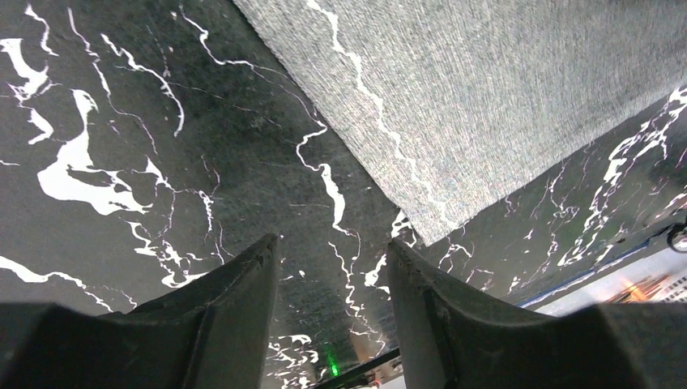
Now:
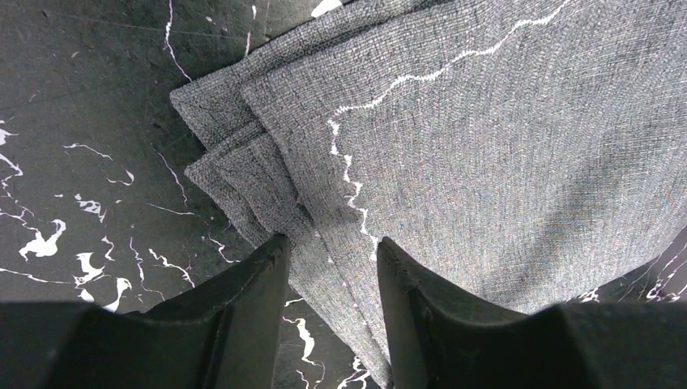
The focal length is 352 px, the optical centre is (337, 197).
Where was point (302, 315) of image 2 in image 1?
[326, 159]
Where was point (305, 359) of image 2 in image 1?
[336, 226]
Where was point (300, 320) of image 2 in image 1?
[326, 169]
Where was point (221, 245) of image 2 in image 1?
[202, 29]
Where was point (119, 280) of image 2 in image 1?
[77, 94]
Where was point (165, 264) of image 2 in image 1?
[133, 65]
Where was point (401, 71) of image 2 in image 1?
out of view
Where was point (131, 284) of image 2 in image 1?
[95, 101]
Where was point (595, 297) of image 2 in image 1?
[663, 140]
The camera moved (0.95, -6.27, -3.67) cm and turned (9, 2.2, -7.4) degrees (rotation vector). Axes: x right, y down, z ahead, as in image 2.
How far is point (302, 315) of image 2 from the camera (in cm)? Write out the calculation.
Match in image 1: (326, 159)
Lens distortion: small
Without the rotation = (326, 159) rotated by (-9, -2.2, 7.4) degrees = (314, 212)
Disparity in y = 212 − 315 = -103 px
Pixels from centre = 212 − 197 = 15 px
Depth = (focal length × move down − pixels from centre × move ahead) ÷ disparity = (352 × (-6.27) − 15 × (-3.67)) ÷ (-103) = (-2207.04 − (-55.05)) ÷ (-103) = -2151.99 ÷ (-103) = 20.9 cm
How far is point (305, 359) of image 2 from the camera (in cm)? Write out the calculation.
Match in image 1: (336, 226)
Lens distortion: small
Without the rotation = (336, 226) rotated by (-9, -2.2, 7.4) degrees = (315, 282)
Disparity in y = 282 − 359 = -77 px
Pixels from centre = 282 − 197 = 85 px
Depth = (focal length × move down − pixels from centre × move ahead) ÷ disparity = (352 × (-6.27) − 85 × (-3.67)) ÷ (-77) = (-2207.04 − (-311.95)) ÷ (-77) = -1895.09 ÷ (-77) = 24.6 cm
